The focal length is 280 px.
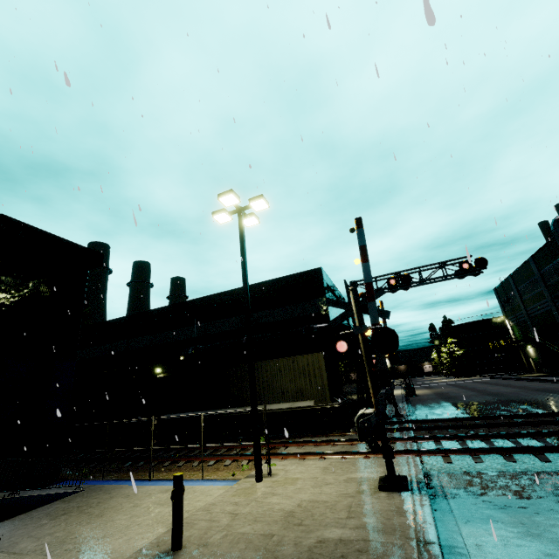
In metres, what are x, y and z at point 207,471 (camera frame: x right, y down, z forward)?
(-2.79, 7.42, 10.82)

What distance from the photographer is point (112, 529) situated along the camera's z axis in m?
6.60

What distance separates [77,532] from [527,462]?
11.9 metres

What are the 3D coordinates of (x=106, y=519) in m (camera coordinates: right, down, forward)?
(-4.50, 6.22, 7.25)

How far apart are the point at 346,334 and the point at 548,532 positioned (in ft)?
17.4

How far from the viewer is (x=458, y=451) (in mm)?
8812

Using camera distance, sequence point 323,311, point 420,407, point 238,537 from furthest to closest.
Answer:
point 420,407
point 323,311
point 238,537

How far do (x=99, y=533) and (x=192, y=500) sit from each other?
222cm

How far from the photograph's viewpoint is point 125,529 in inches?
257

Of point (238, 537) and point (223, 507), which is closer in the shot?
point (238, 537)

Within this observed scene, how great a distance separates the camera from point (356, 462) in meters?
9.23

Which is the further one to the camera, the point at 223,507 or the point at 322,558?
the point at 223,507

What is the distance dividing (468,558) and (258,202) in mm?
10981

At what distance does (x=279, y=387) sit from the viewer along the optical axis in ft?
52.0

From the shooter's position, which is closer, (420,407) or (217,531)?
(217,531)

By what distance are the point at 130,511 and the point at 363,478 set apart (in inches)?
253

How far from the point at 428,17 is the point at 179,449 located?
17.8 metres

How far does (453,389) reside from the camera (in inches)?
1411

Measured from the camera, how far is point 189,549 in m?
5.14

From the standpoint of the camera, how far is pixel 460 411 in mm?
18516

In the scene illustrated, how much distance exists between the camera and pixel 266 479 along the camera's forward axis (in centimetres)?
853

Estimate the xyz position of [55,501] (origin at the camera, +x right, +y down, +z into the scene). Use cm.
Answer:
(-733, 728, 915)

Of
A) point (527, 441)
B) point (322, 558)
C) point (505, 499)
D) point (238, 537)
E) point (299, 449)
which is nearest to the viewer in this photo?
point (322, 558)
